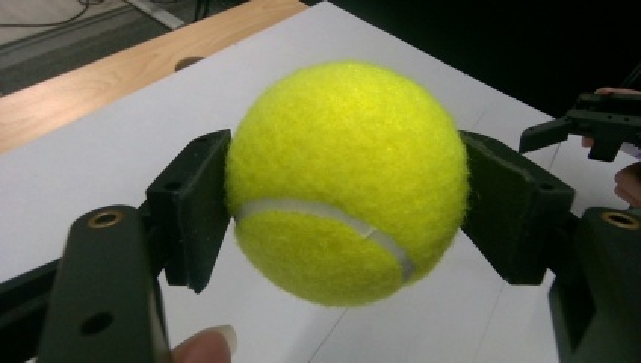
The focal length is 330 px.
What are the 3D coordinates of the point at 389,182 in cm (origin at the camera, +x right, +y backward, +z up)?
(1.3, -6.0, 0.0)

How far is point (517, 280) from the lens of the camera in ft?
0.27

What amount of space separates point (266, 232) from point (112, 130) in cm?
30.4

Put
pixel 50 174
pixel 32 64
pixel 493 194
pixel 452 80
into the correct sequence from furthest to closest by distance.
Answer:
pixel 32 64 → pixel 452 80 → pixel 50 174 → pixel 493 194

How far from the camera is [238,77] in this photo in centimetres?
38.2

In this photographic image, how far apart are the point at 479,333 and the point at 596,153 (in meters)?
0.18

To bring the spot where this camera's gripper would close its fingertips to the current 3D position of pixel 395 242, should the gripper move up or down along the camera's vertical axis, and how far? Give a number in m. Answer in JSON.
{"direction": "down", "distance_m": 0.016}

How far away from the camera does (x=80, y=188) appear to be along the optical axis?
0.861 ft

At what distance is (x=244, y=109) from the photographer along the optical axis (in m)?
0.35

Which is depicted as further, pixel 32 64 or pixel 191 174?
pixel 32 64

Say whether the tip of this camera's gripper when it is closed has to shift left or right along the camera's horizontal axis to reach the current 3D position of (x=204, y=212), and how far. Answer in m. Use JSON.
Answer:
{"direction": "left", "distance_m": 0.034}

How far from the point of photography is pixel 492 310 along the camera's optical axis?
0.26m

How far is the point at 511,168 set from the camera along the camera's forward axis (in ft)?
0.27

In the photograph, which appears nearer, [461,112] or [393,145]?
[393,145]

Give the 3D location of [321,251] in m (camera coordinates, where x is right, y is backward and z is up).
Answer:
(0.000, -0.064, -0.014)

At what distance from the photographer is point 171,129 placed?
316 mm

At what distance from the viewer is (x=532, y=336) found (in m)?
0.25

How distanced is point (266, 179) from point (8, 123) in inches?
15.63

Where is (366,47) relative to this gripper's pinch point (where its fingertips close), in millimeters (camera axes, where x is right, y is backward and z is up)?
(61, -360, 187)

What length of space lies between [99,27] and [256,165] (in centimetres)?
198.4

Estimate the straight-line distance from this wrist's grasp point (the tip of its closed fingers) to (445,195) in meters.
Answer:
0.05

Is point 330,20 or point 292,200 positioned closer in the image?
point 292,200

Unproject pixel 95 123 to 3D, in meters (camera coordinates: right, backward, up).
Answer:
(-0.211, -0.306, 0.055)

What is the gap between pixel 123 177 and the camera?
0.28m

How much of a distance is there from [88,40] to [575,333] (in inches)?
76.66

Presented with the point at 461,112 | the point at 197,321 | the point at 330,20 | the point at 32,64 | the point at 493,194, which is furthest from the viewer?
the point at 32,64

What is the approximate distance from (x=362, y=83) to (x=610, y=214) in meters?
0.06
